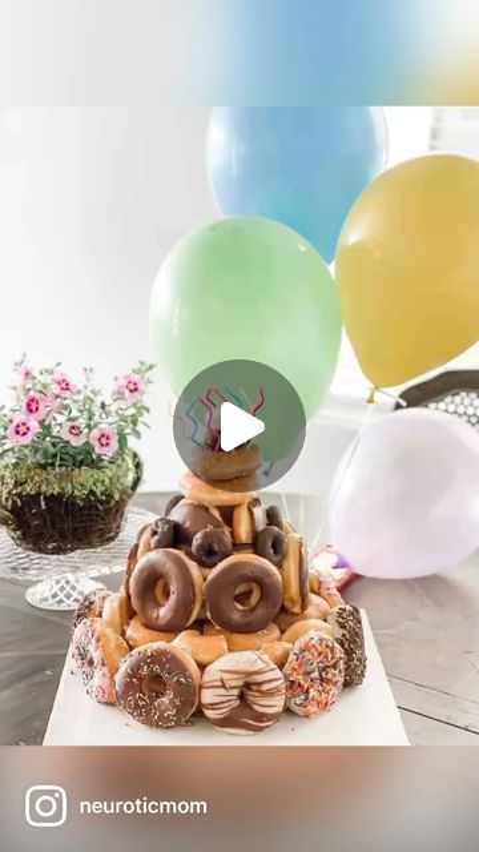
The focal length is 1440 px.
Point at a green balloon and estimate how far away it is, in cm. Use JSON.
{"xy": [246, 306], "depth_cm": 173.9}
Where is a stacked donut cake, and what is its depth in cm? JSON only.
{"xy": [217, 621], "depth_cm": 170.2}
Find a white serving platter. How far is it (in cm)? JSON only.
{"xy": [292, 730], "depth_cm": 165.9}
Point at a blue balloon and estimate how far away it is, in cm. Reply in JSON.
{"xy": [294, 164], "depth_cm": 192.8}
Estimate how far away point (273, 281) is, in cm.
173.8
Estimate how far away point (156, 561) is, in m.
1.719
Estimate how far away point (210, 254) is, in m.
1.754
